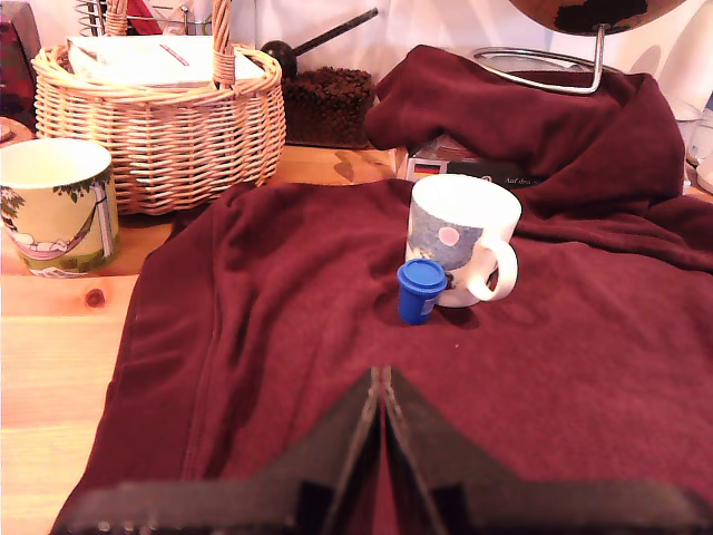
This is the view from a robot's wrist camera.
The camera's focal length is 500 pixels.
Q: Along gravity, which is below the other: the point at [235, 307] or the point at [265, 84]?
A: the point at [235, 307]
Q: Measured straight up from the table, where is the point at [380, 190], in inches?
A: 0.7 inches
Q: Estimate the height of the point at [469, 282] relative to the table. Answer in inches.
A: 1.1 inches
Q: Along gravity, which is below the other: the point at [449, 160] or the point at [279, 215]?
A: the point at [279, 215]
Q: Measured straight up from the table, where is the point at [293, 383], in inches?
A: 0.0 inches
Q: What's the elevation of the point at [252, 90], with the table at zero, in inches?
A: 4.4 inches
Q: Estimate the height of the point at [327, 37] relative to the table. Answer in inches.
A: 4.5 inches
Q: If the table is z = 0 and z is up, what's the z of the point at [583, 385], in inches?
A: 0.0 inches
